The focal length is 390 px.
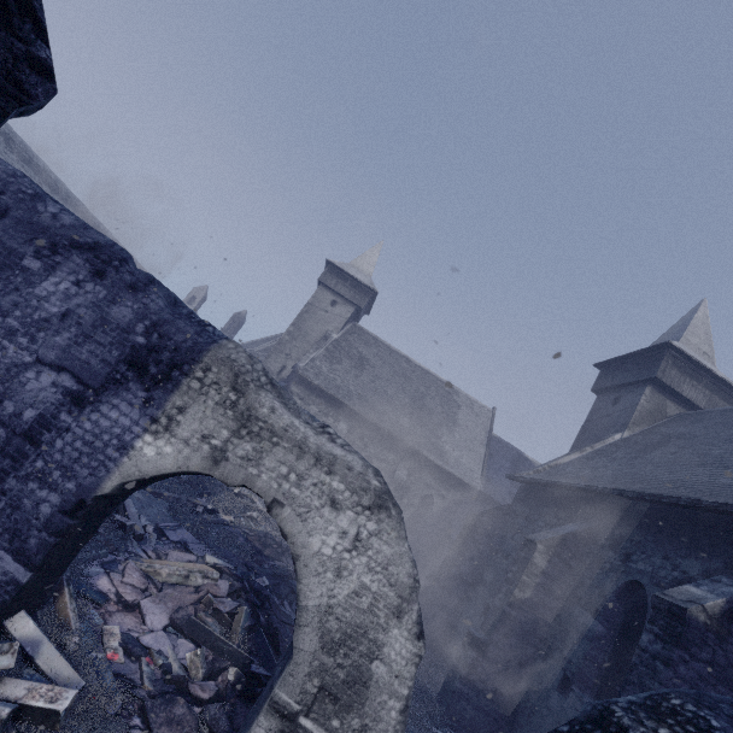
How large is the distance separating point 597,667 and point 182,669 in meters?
8.60

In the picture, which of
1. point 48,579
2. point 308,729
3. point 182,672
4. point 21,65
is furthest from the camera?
point 182,672

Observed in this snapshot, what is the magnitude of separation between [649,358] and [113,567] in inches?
801

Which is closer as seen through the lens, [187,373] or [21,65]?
[21,65]

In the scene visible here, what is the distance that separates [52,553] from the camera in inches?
169

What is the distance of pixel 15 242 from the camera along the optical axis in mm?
5141

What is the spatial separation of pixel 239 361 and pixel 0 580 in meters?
3.46

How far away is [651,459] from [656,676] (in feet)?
24.5

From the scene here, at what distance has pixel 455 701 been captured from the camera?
9.20 m

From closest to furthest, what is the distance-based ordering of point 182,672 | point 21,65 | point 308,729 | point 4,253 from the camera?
point 21,65
point 308,729
point 4,253
point 182,672

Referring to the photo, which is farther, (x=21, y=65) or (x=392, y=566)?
(x=392, y=566)

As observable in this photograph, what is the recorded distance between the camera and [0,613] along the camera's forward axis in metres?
4.06

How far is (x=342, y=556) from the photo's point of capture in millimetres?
4322

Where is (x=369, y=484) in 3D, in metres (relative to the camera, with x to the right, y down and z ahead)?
(0.03, 1.41, 4.59)

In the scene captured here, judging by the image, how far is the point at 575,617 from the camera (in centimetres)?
930

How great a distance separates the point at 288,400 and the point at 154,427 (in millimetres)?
1640

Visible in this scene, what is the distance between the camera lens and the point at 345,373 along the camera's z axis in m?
24.9

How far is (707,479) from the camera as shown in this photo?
29.7 ft

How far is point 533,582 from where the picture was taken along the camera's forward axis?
10.0 metres

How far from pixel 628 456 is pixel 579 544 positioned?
4427mm

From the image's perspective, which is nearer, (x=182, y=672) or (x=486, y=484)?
(x=182, y=672)

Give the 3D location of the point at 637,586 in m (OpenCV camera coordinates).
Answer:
(6.11, 4.99, 8.66)

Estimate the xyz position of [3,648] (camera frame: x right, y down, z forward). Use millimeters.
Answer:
(-3414, 2646, 3541)
